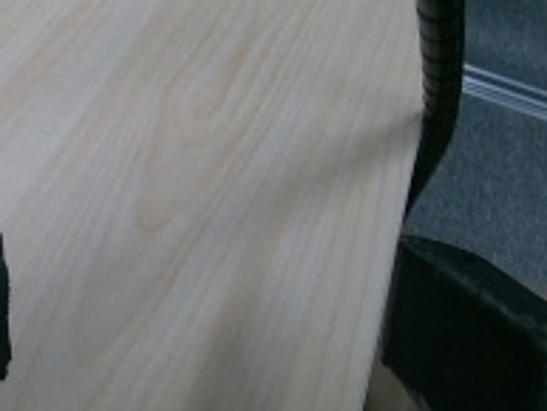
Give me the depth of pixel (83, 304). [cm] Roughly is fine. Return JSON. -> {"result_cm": 15}
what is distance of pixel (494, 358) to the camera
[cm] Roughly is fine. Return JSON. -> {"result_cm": 8}
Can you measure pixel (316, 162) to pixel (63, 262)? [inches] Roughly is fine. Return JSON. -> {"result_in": 3}
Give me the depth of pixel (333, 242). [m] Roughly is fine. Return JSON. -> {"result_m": 0.19}
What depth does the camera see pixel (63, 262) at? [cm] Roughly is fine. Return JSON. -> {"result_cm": 16}
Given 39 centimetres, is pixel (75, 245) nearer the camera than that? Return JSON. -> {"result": true}
